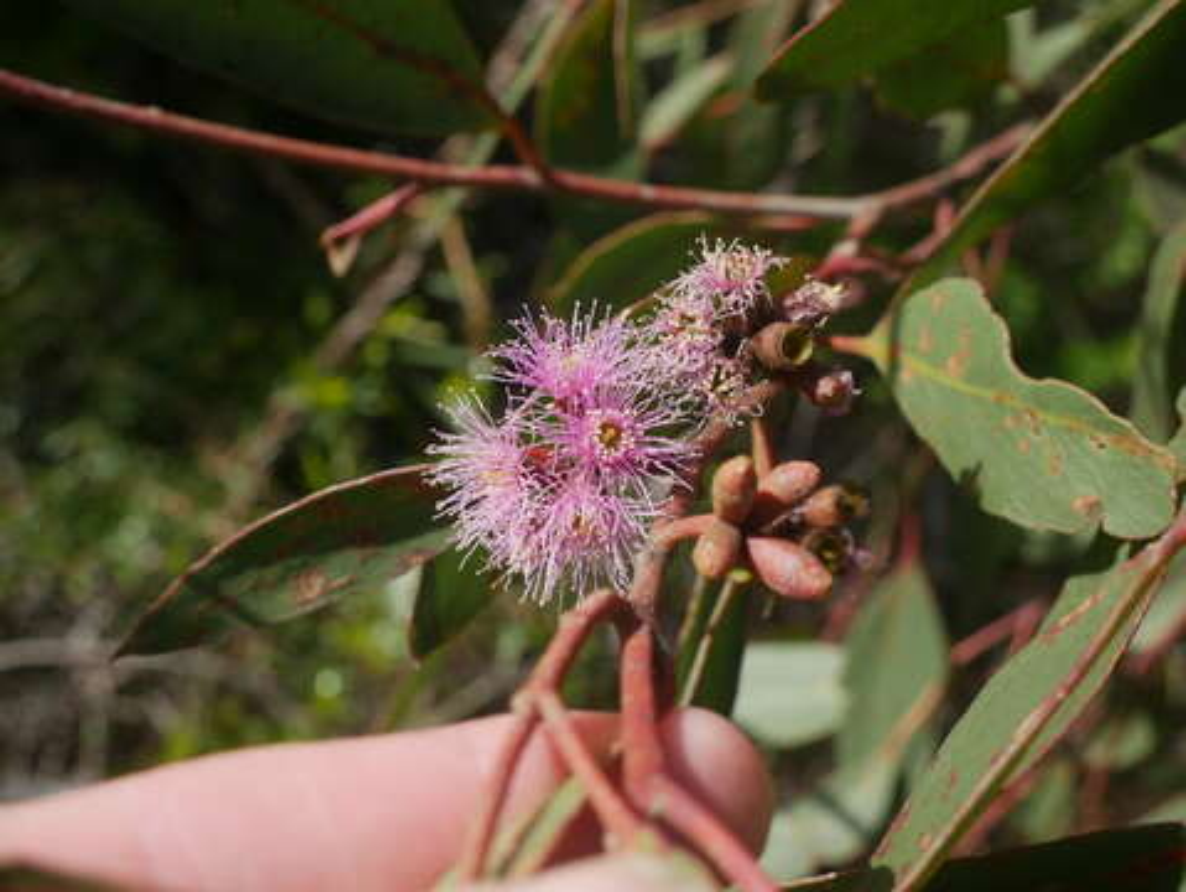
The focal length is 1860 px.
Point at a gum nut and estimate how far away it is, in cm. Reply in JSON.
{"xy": [788, 568], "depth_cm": 18.1}
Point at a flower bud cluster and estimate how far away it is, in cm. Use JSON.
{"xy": [610, 424], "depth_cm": 20.5}
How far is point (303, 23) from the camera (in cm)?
23.5
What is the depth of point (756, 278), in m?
0.198
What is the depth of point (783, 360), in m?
0.191
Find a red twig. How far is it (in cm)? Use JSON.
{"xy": [531, 717], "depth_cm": 16.4}
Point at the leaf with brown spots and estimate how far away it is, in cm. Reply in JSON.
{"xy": [298, 561], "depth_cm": 21.1}
